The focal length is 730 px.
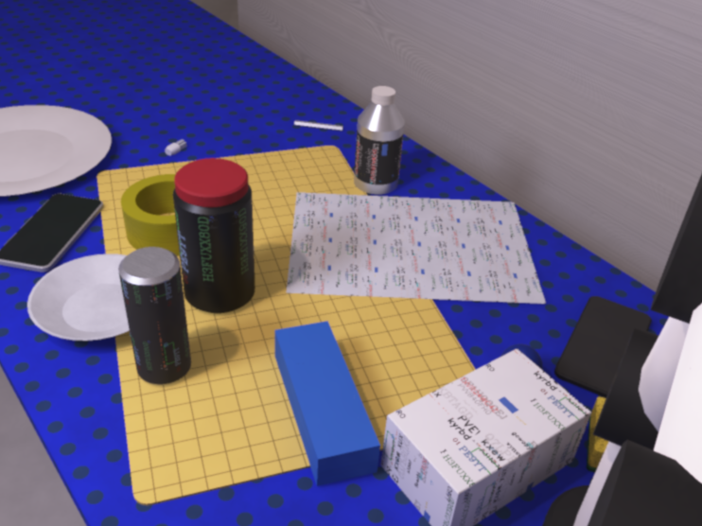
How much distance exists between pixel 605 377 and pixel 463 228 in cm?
28.4

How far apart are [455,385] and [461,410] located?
28mm

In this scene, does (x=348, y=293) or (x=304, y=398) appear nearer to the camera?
(x=304, y=398)

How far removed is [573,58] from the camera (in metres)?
1.15

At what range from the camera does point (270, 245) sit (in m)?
0.90

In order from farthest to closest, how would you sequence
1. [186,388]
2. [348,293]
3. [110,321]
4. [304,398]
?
[348,293], [110,321], [186,388], [304,398]

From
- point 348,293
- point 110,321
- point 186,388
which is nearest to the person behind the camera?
point 186,388

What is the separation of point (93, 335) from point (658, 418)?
1.772ft

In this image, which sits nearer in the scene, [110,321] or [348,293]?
[110,321]

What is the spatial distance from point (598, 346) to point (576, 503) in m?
0.23

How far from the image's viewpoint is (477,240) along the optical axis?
92.8 cm

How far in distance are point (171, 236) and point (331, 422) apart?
1.092 ft

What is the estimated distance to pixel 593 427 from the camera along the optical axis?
2.210ft

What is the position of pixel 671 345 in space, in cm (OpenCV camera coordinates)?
(16.1, 4.2, 36.7)

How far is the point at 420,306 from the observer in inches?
32.41

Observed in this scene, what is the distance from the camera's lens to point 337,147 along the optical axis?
110.3 cm

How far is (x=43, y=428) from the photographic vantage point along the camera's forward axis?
0.67m

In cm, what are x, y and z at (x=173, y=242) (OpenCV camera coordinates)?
(-20.8, -2.4, 85.6)

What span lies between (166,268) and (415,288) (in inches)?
12.40

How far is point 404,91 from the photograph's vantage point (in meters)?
1.51

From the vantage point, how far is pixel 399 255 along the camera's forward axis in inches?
35.20

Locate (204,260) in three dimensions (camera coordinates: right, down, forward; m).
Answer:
(-0.149, -0.002, 0.743)
